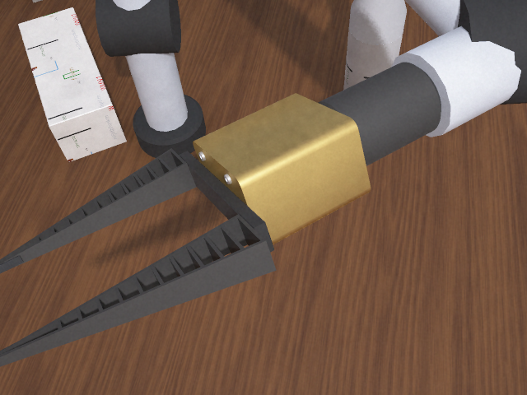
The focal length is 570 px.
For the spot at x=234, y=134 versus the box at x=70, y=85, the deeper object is the box at x=70, y=85.
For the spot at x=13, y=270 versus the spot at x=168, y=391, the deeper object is the spot at x=13, y=270.
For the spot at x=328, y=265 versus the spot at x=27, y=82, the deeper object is the spot at x=27, y=82.
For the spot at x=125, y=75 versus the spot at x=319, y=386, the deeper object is the spot at x=125, y=75.
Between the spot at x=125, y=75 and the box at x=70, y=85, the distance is 11.6 cm.
